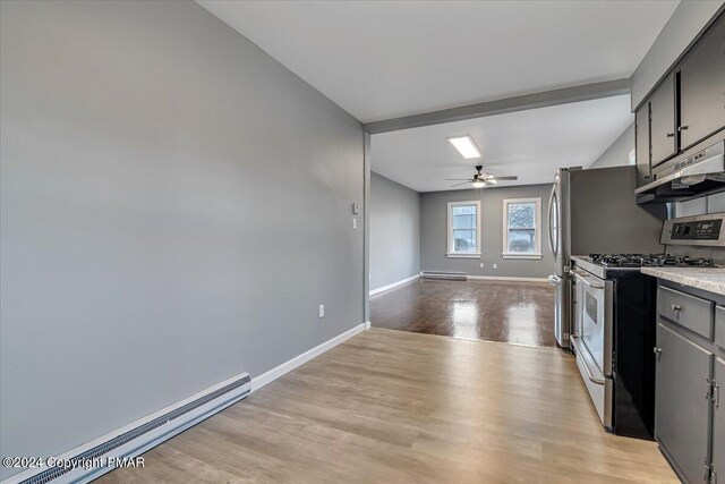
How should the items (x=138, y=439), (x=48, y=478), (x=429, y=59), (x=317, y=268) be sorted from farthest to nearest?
1. (x=317, y=268)
2. (x=429, y=59)
3. (x=138, y=439)
4. (x=48, y=478)

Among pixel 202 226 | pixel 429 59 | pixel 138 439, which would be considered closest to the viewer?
pixel 138 439

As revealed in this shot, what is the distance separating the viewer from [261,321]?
2.48 metres

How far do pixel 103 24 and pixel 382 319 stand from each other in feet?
13.0

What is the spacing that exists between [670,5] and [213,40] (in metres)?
2.79

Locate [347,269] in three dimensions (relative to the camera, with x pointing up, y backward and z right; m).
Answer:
(-0.30, -3.67, -0.17)

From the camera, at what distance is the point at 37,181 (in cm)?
135

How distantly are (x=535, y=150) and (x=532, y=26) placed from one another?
3391 millimetres

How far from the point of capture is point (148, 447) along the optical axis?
1688mm

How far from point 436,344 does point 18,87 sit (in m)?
3.41

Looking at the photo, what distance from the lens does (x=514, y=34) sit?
2.29m

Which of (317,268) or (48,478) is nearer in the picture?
(48,478)

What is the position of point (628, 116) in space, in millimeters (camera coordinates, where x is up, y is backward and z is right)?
(1427, -3770, 3015)

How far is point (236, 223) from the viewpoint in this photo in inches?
89.0

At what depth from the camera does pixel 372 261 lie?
266 inches

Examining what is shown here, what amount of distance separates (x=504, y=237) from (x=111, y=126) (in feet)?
28.3

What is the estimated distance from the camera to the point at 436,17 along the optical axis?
2.12 m

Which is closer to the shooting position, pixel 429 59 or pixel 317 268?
pixel 429 59

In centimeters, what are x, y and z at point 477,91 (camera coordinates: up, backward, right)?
(142, -312, 108)

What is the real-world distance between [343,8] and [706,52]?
6.45 ft

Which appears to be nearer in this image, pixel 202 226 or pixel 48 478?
pixel 48 478

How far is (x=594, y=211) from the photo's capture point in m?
3.04

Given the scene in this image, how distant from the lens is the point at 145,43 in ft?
5.66
